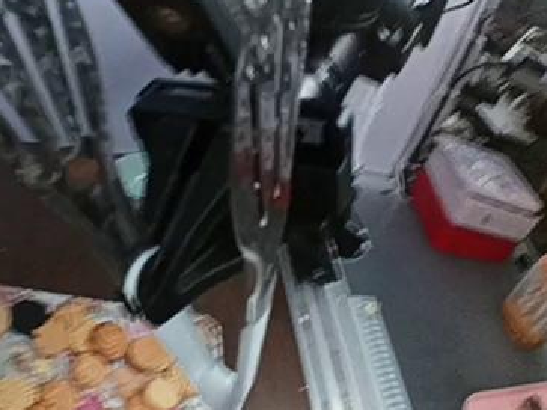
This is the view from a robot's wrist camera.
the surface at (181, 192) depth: 0.188 m
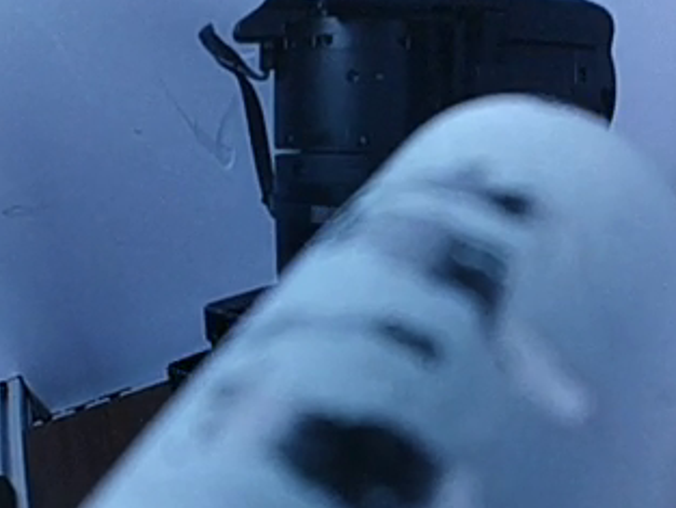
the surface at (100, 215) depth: 0.544 m
